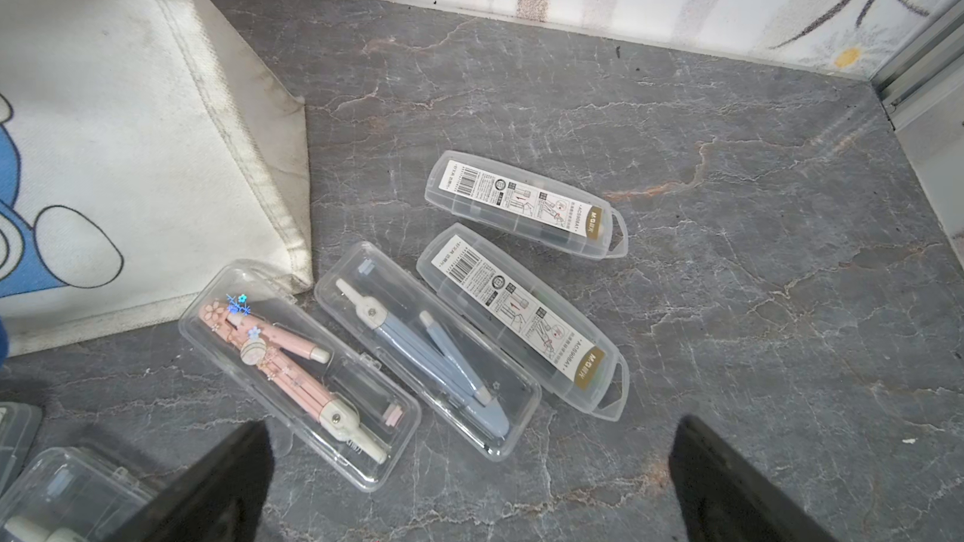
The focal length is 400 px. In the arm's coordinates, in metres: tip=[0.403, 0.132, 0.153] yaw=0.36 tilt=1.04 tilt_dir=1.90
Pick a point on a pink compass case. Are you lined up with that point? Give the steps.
Pink compass case: pixel (299, 372)
Going straight down, the gripper lands at: (451, 478)
Offset right in the picture ≈ -0.085 m
Offset up in the picture ≈ 0.044 m
Picture right, in the arm's axes = (cos(yaw), sin(yaw)) = (cos(0.36), sin(0.36)) = (0.936, 0.352)
Picture up, in the arm's axes = (-sin(yaw), cos(yaw)) = (-0.352, 0.936)
Move = offset right × picture right + offset up × picture up = -0.085 × (0.936, 0.352) + 0.044 × (-0.352, 0.936) = (-0.095, 0.011) m
New position = tip + move = (0.403, 0.132) + (-0.095, 0.011) = (0.308, 0.143) m
Distance to move = √((-0.095)² + 0.011²) = 0.096 m
Lined up (within 0.02 m)? 0.096 ≥ 0.02, so no
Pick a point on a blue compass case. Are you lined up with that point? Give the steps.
Blue compass case: pixel (422, 353)
Going straight down, the gripper lands at: (451, 478)
Offset right in the picture ≈ -0.018 m
Offset up in the picture ≈ 0.057 m
Picture right, in the arm's axes = (cos(yaw), sin(yaw)) = (cos(0.36), sin(0.36)) = (0.936, 0.352)
Picture up, in the arm's axes = (-sin(yaw), cos(yaw)) = (-0.352, 0.936)
Move = offset right × picture right + offset up × picture up = -0.018 × (0.936, 0.352) + 0.057 × (-0.352, 0.936) = (-0.037, 0.047) m
New position = tip + move = (0.403, 0.132) + (-0.037, 0.047) = (0.366, 0.179) m
Distance to move = √((-0.037)² + 0.047²) = 0.060 m
Lined up (within 0.02 m)? 0.060 ≥ 0.02, so no
